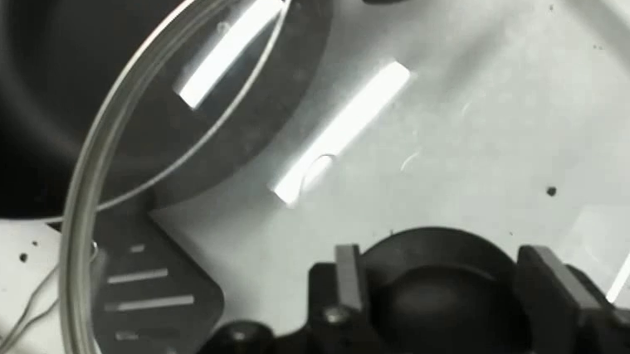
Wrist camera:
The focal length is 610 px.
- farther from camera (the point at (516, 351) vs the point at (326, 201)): the point at (326, 201)
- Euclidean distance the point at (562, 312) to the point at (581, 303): 0.7 cm
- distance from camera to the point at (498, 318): 16.0 cm
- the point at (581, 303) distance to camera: 13.2 cm
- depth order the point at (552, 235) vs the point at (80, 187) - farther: the point at (552, 235)
